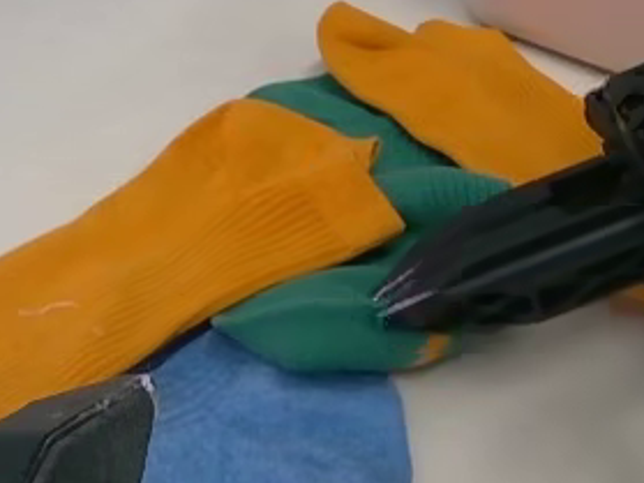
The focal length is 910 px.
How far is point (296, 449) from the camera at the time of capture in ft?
0.71

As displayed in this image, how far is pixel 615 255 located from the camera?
21.1 cm

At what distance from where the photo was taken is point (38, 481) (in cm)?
7.2

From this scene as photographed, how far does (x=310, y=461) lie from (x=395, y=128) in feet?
0.54

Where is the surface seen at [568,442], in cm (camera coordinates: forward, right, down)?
(22.8, 6.3, 5.1)

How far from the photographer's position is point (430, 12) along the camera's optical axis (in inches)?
17.38

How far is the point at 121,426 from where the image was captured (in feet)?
0.30

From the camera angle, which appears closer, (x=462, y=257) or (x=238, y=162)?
(x=462, y=257)

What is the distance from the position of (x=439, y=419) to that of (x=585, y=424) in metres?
0.04

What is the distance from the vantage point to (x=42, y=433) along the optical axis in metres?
0.08

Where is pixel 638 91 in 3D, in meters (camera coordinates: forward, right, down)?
(0.210, 0.073, -0.035)

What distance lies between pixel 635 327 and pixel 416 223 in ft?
0.24

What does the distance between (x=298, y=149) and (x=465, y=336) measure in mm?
97

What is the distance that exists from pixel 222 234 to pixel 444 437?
3.72 inches

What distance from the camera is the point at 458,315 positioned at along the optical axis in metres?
0.23

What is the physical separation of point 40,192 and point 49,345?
8.6 centimetres

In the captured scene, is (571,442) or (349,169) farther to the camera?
(349,169)

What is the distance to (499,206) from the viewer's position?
0.23 metres

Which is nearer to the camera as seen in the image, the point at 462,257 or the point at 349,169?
the point at 462,257

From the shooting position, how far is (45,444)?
0.08m

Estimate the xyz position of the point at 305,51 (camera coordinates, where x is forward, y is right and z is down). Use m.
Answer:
(0.405, -0.006, -0.081)
